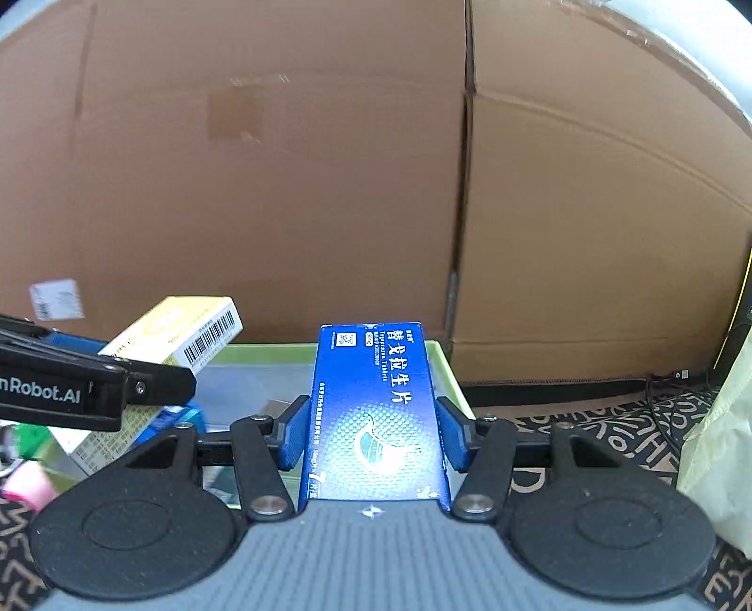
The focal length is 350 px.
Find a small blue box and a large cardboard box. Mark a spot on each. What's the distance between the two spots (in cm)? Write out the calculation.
Small blue box: at (374, 442), depth: about 9.4 cm
Large cardboard box: at (609, 219), depth: about 32.8 cm
Gap across the image: about 30.9 cm
Depth gap = 32.8 - 9.4 = 23.4 cm
Total distance = sqrt(gap across the image^2 + depth gap^2) = sqrt(30.9^2 + 23.4^2) = 38.8 cm
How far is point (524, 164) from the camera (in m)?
0.285
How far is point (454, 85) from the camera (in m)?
0.244
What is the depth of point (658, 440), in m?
0.293
